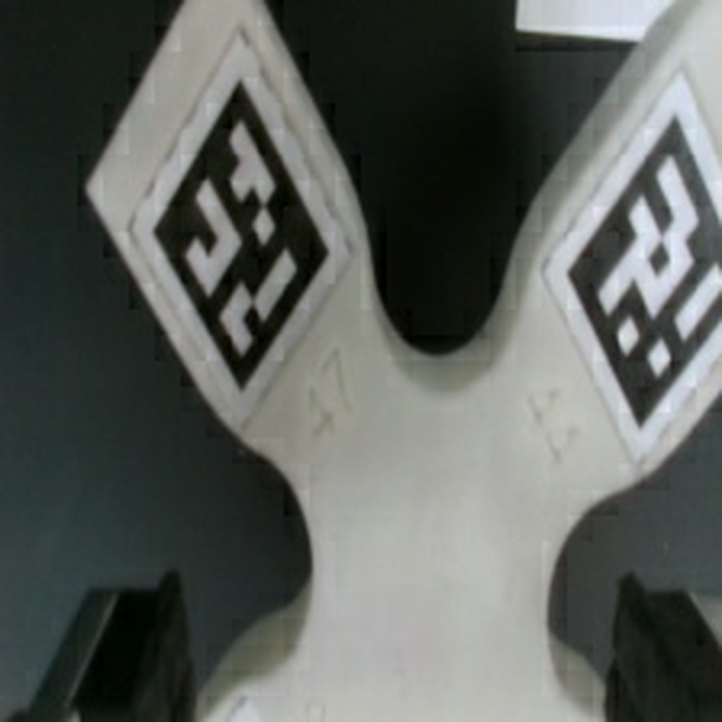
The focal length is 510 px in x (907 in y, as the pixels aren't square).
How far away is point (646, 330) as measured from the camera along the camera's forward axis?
0.266 ft

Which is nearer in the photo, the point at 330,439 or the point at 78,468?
the point at 330,439

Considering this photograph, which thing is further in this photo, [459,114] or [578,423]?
[459,114]

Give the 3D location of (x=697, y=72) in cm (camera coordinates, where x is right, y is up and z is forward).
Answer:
(5.0, 2.4, 7.6)

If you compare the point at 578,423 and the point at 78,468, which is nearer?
the point at 578,423

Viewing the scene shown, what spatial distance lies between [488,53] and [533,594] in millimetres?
65

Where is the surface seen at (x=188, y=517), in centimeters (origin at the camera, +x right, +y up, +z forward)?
(-4.5, -2.3, 13.0)

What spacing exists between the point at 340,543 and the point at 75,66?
0.281ft

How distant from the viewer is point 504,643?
0.089 m

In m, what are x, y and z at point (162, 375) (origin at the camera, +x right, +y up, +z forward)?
(-0.050, -0.003, 0.124)

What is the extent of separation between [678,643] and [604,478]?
0.018 m

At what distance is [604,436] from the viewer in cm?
8.3

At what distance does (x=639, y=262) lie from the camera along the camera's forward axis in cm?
8.0

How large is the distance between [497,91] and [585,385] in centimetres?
4.7

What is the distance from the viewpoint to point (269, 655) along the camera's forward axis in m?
0.094

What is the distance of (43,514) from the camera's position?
13.1 centimetres

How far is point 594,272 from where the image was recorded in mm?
80

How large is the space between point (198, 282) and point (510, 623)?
6.2 centimetres

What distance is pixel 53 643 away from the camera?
0.137 m

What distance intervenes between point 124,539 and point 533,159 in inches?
4.47

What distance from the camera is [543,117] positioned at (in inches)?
4.46
